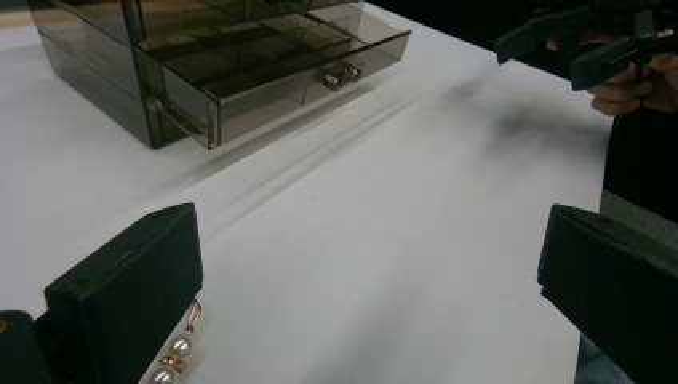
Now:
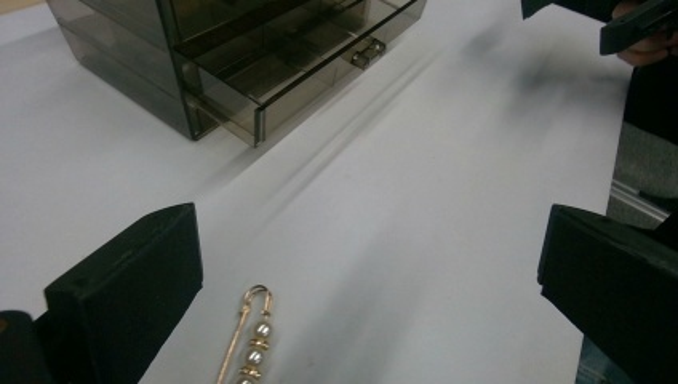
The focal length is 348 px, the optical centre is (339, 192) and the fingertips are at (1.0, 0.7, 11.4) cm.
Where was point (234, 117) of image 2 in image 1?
[194, 121]
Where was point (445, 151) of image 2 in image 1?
[419, 180]
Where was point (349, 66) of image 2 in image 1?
[321, 87]
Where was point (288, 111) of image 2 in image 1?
[253, 123]
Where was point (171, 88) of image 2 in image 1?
[132, 88]
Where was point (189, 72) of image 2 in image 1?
[153, 73]
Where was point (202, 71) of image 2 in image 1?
[165, 70]
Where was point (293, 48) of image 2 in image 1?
[269, 70]
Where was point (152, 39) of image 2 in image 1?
[116, 34]
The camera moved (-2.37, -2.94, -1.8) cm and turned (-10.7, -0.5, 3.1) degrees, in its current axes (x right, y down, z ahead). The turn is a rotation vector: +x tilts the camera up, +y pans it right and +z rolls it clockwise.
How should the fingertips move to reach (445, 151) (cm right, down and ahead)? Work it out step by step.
Match in image 1: (419, 180)
Lens distortion: small
With the camera's turn undone = (419, 180) rotated by (10.7, 0.5, -3.1) degrees = (422, 109)
Shift in y = 109 − 151 = -42 px
Pixels from centre = 109 − 192 = -83 px
Depth = (focal length × move down − pixels from centre × move ahead) ÷ shift = (348 × (-2.94) − (-83) × (-1.8)) ÷ (-42) = (-1023.12 − 149.4) ÷ (-42) = -1172.52 ÷ (-42) = 27.9 cm
Right of the camera = (x − centre x) × depth ÷ focal length = (445 − 339) × 27.9 ÷ 348 = 8.5 cm
Down from the camera = (y − centre y) × depth ÷ focal length = (151 − 192) × 27.9 ÷ 348 = -3.3 cm
From the fingertips = (right, down, depth) − fingertips = (8.5, -3.3, 27.9) − (1.0, 0.7, 11.4) = (7.5, -4.0, 16.5) cm
Between the fingers? no
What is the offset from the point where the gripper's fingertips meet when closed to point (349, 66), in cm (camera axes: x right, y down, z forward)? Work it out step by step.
Match in image 1: (321, 87)
Lens distortion: small
With the camera's turn undone = (321, 87) rotated by (10.7, 0.5, -3.1) degrees = (315, 12)
Shift in y = 12 − 66 = -54 px
Pixels from centre = 12 − 192 = -180 px
Depth = (focal length × move down − pixels from centre × move ahead) ÷ shift = (348 × (-2.94) − (-180) × (-1.8)) ÷ (-54) = (-1023.12 − 324) ÷ (-54) = -1347.12 ÷ (-54) = 24.9 cm
Right of the camera = (x − centre x) × depth ÷ focal length = (349 − 339) × 24.9 ÷ 348 = 0.7 cm
Down from the camera = (y − centre y) × depth ÷ focal length = (66 − 192) × 24.9 ÷ 348 = -9.0 cm
From the fingertips = (right, down, depth) − fingertips = (0.7, -9.0, 24.9) − (1.0, 0.7, 11.4) = (-0.3, -9.7, 13.5) cm
Between the fingers? no
